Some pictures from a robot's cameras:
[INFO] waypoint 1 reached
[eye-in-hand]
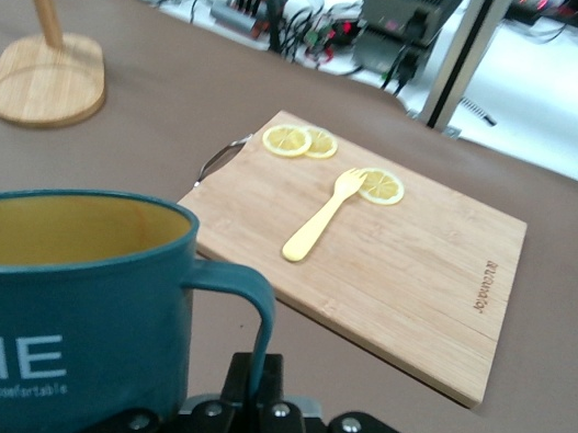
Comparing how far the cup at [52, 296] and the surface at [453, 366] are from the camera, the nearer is the cup at [52, 296].
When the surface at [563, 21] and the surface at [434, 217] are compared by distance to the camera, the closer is the surface at [434, 217].
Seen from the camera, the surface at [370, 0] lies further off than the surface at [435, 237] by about 22.2 cm.
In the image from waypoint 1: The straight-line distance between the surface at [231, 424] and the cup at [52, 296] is 5.8 cm.
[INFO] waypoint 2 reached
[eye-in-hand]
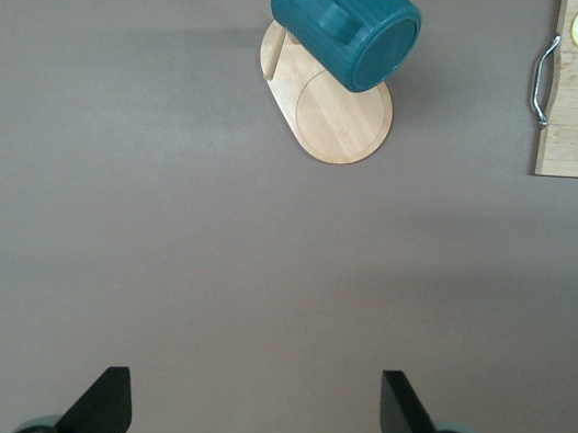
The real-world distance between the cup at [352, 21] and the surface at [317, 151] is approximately 29.4 cm.
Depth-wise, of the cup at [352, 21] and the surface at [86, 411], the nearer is the surface at [86, 411].
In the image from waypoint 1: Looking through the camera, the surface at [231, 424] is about 11.3 cm away.
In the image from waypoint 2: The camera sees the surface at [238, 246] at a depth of 61.9 cm.
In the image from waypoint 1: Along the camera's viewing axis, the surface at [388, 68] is 71.0 cm out.
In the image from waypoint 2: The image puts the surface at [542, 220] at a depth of 58.8 cm.
